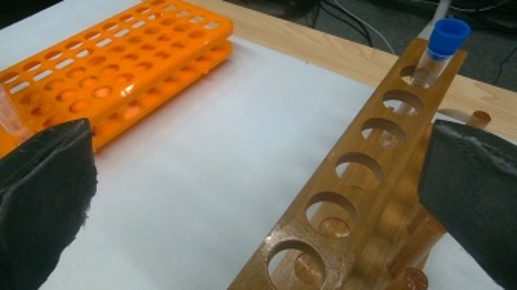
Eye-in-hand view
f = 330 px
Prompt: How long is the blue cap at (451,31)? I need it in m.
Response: Estimated 0.023 metres.

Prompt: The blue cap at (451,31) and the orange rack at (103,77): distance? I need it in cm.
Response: Around 25.8 centimetres, point to point.

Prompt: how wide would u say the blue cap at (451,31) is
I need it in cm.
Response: Something like 1.5 centimetres.

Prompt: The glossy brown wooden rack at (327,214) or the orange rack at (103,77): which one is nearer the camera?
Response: That's the glossy brown wooden rack.

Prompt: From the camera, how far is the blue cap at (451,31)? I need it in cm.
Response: It's roughly 17.7 centimetres from the lens.

